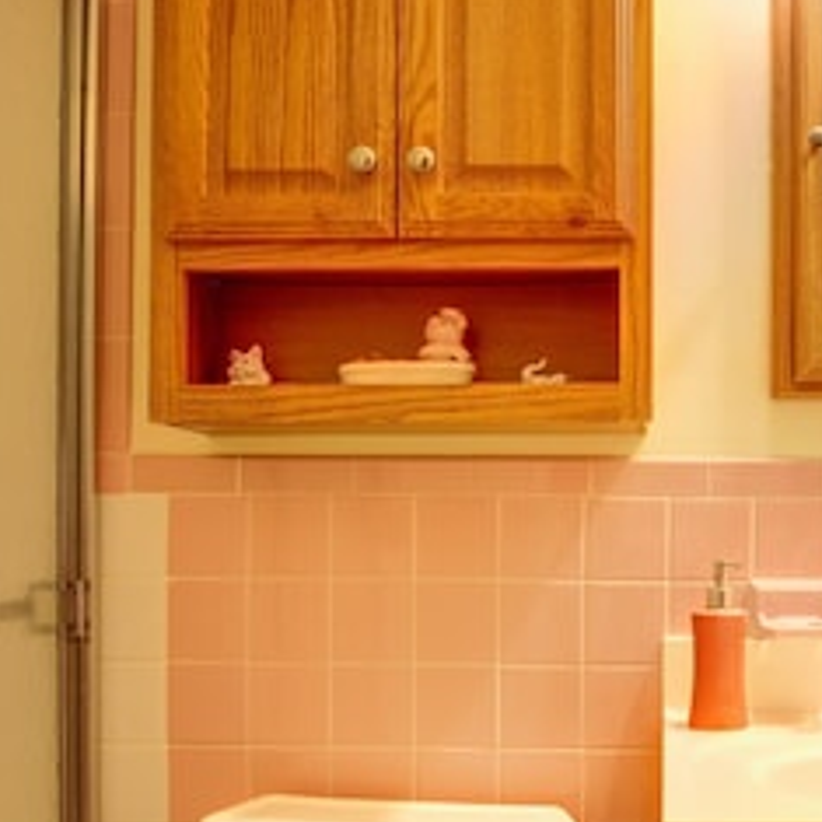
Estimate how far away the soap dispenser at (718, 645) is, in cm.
137.0
